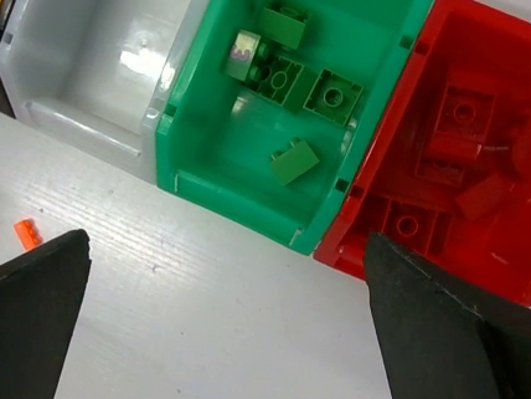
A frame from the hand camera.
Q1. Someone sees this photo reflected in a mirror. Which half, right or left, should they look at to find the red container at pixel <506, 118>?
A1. left

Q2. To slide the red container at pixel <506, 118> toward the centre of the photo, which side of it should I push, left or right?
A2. right

